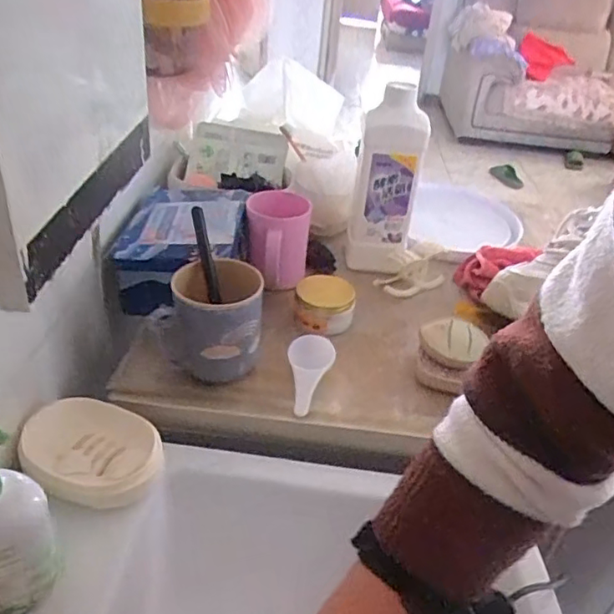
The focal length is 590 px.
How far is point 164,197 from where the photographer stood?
73.0 cm

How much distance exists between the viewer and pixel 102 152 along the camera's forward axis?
3.310 feet

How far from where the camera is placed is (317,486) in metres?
0.552

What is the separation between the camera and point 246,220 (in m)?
0.689

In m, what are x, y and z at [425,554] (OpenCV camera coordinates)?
(0.075, 0.156, 0.374)

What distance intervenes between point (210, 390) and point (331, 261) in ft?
0.935

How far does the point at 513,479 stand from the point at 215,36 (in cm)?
50.0

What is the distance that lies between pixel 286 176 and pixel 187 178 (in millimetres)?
144

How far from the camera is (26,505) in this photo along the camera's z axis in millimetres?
388

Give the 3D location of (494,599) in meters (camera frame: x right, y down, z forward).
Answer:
(0.128, 0.200, 0.405)

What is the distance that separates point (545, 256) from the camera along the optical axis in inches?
26.76

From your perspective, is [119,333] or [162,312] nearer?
[162,312]

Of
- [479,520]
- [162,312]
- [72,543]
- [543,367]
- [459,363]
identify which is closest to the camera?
[543,367]

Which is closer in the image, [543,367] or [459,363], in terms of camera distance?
[543,367]

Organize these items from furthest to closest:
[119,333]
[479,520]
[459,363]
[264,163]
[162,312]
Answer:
[264,163]
[119,333]
[459,363]
[162,312]
[479,520]

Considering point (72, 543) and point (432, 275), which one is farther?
point (432, 275)

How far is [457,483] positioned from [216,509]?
240 mm

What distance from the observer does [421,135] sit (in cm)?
68.4

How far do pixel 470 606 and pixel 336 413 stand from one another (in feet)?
0.701

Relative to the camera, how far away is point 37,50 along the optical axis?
2.361ft

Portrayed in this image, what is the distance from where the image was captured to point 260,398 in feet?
1.908

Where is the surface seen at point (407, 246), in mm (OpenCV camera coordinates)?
(129, -78, 763)

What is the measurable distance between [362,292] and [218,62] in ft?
1.022
